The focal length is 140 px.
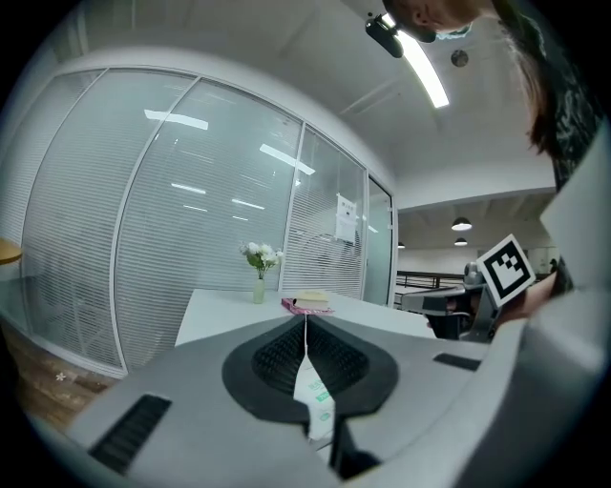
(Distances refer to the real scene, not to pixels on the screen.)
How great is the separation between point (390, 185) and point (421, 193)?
60.2 cm

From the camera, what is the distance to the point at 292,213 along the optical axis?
1.131 m

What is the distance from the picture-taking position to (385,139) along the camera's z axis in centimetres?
245.1

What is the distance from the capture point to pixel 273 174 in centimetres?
104.9

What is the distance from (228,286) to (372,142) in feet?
9.924

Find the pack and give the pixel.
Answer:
(316, 395)

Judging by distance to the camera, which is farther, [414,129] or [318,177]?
[414,129]

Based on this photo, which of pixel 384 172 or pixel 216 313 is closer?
pixel 216 313

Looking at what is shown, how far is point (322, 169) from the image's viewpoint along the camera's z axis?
1356mm

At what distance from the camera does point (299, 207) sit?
46.10 inches

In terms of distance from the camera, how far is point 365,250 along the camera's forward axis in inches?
67.10

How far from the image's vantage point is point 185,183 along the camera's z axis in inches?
27.68

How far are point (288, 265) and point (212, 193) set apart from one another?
2.402 feet

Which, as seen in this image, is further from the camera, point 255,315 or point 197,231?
point 197,231

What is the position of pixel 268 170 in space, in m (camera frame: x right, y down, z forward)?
(-0.282, -0.582, 1.028)

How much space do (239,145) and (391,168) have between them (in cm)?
296.9

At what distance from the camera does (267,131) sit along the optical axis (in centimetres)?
102.6

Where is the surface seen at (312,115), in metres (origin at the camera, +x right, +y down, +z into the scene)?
(0.088, -1.513, 1.351)
